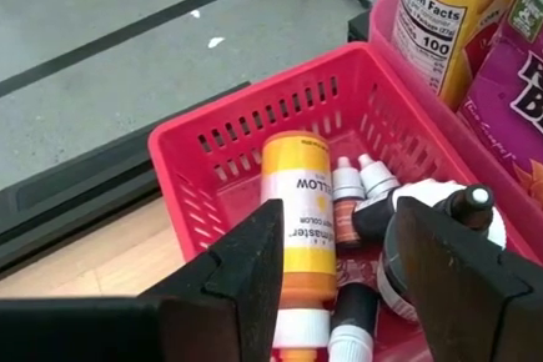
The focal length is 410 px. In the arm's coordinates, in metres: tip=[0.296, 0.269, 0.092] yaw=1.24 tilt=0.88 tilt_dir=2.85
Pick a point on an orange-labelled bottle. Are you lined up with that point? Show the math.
Orange-labelled bottle: pixel (297, 206)
Where the gripper would land, going straight down: (333, 268)
Offset right in the picture ~ -0.014 m
Offset up in the picture ~ 0.026 m
Picture right, in the arm's axes = (cos(yaw), sin(yaw)) = (cos(1.24), sin(1.24)) = (0.325, 0.946)
Picture up, in the arm's axes = (-sin(yaw), cos(yaw)) = (-0.946, 0.325)
Move = offset right * picture right + offset up * picture up = -0.014 * (0.325, 0.946) + 0.026 * (-0.946, 0.325) = (-0.029, -0.005) m
Target = tip + move = (0.296, 0.269) + (-0.029, -0.005) = (0.267, 0.264) m
Distance to move = sqrt((-0.029)**2 + (-0.005)**2) = 0.029 m
Lined up (within 0.02 m)? 0.029 >= 0.02, so no
